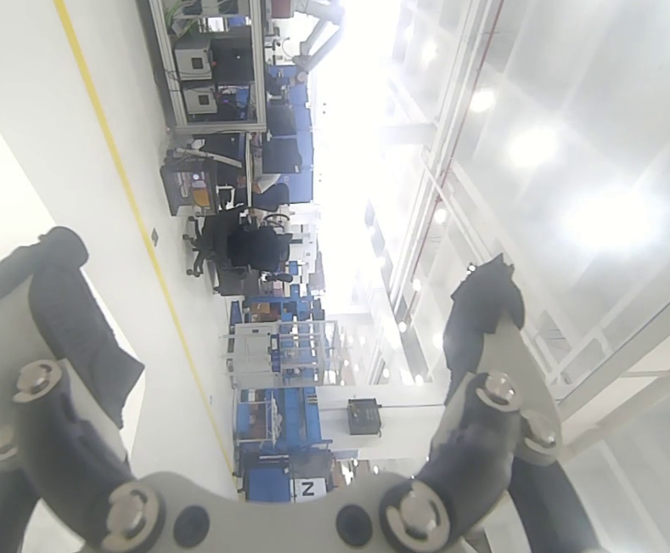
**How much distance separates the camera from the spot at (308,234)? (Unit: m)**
Roughly 4.869 m.

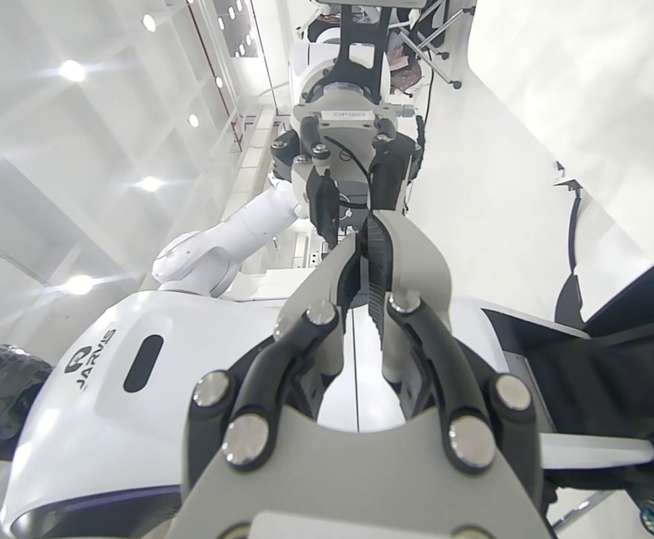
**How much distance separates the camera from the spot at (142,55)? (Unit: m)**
Roughly 4.756 m.

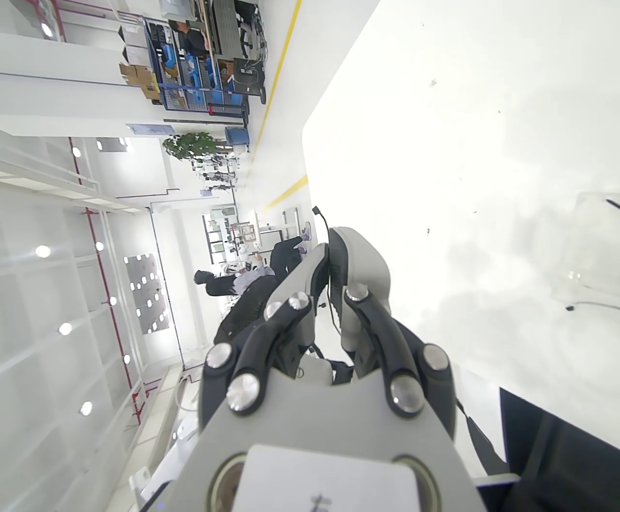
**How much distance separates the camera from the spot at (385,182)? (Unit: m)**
Roughly 0.407 m.

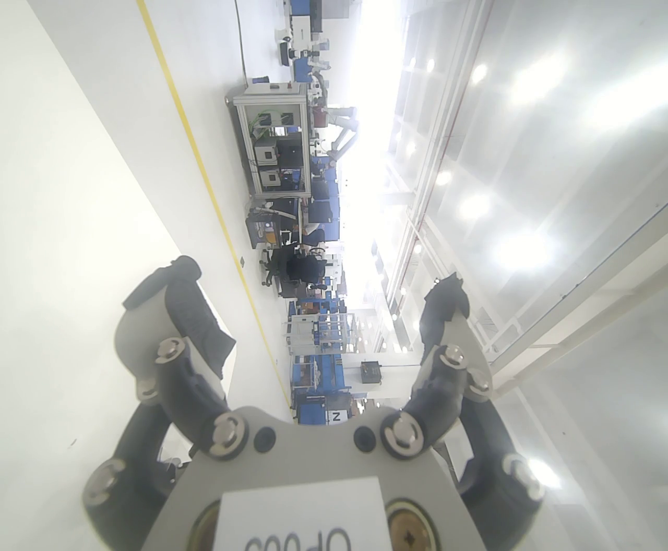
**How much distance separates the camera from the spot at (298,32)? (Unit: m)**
Roughly 4.288 m.

